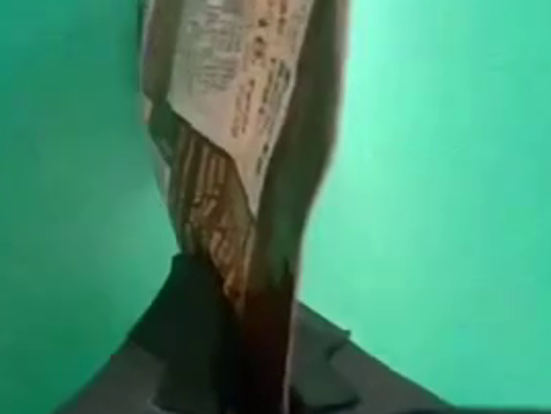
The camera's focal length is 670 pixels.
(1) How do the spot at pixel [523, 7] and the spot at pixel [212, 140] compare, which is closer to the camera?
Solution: The spot at pixel [212, 140]
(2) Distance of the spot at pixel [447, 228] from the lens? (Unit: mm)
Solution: 213 mm
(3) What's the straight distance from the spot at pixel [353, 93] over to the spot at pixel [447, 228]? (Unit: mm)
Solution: 52 mm
